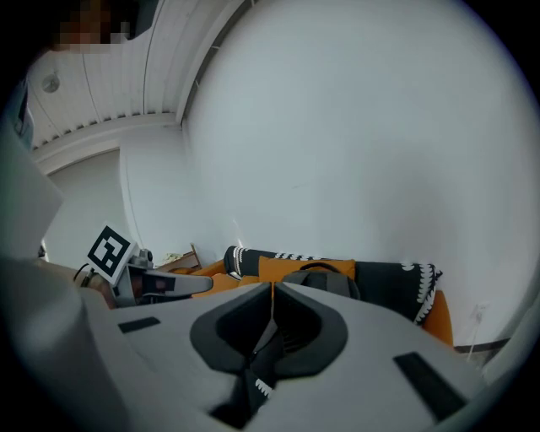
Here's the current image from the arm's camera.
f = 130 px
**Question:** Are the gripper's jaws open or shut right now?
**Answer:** Closed, or very nearly so

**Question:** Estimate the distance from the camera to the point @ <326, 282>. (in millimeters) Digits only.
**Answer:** 354

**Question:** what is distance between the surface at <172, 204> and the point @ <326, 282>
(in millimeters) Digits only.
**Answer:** 2063

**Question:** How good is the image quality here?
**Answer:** Slightly soft and hazy, with dark fisheye corners

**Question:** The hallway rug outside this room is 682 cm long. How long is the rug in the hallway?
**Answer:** The hallway rug is 682 cm long.

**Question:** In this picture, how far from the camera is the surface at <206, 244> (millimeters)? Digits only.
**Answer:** 1867

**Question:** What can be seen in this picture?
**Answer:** A fisheye view from a gripper shows an orange piece of furniture with black-and-white patterned fabric against a plain white wall, with a black-and-white square marker off to the left.

